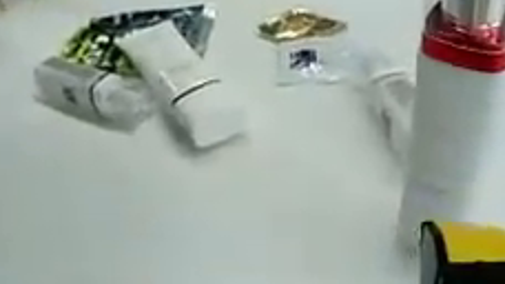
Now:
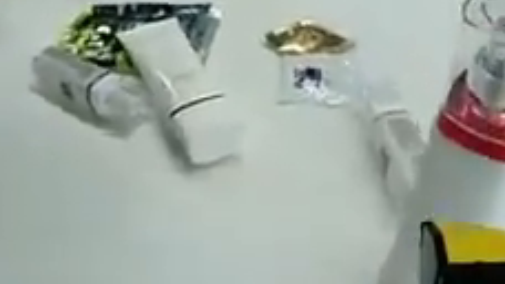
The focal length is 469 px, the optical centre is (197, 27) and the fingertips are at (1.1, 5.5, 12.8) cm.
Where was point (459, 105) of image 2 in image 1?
[439, 27]
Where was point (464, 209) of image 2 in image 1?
[459, 136]
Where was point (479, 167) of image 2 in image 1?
[467, 82]
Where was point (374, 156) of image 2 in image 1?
[375, 121]
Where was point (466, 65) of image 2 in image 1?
out of view
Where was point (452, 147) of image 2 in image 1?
[438, 67]
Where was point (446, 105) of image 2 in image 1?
[426, 28]
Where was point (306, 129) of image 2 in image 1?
[306, 106]
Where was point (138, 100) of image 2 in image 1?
[140, 97]
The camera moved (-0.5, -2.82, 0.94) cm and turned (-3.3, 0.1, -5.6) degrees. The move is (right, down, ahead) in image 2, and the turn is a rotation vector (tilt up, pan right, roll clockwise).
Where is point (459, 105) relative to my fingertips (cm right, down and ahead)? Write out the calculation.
Match in image 1: (439, 27)
Lens distortion: too large to triangulate
Depth by eye ≈ 14.8 cm
Right of the camera ≈ 9.4 cm
Down from the camera ≈ 2.8 cm
From the fingertips = (right, down, depth) - fingertips = (9.4, 2.8, 14.8) - (1.1, 5.5, 12.8) = (8.3, -2.7, 2.0) cm
Is that point where the fingertips would close? no
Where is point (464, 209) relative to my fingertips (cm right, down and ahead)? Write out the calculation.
Match in image 1: (459, 136)
Lens distortion: too large to triangulate
Depth by eye ≈ 15.1 cm
Right of the camera ≈ 10.4 cm
Down from the camera ≈ 7.1 cm
From the fingertips = (right, down, depth) - fingertips = (10.4, 7.1, 15.1) - (1.1, 5.5, 12.8) = (9.3, 1.6, 2.3) cm
Is that point where the fingertips would close? no
